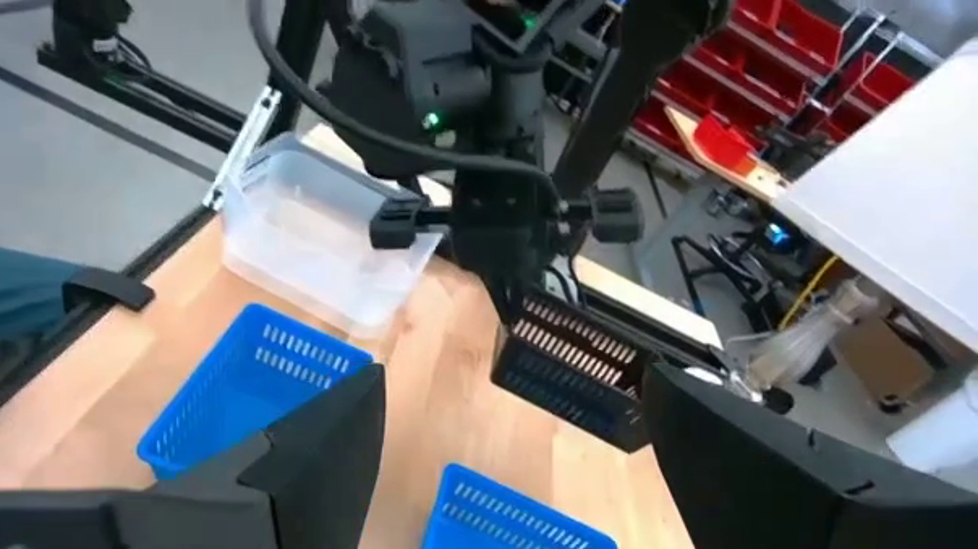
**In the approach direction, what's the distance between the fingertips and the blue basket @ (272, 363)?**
about 0.290 meters

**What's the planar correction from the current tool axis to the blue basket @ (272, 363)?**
0.169 meters to the left / 0.150 meters down

